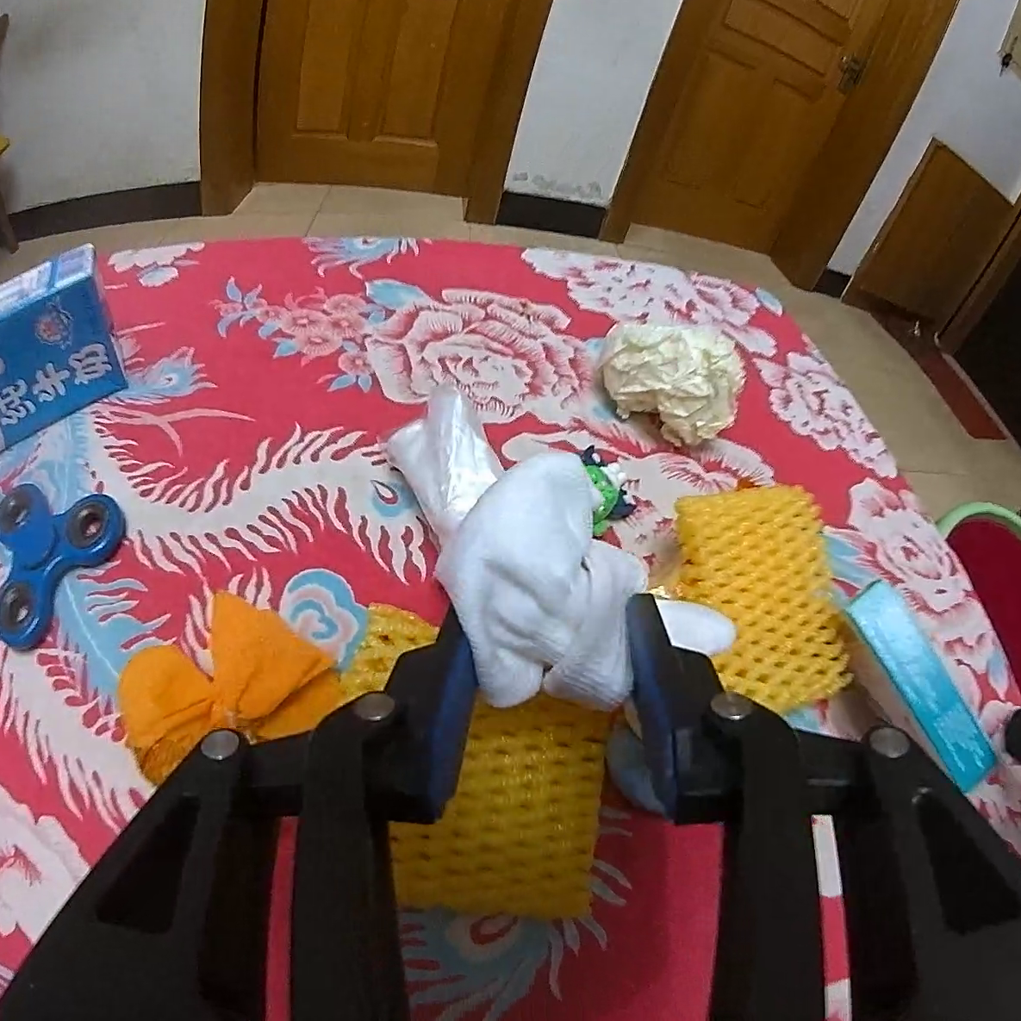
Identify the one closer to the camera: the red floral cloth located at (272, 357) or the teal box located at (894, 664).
teal box
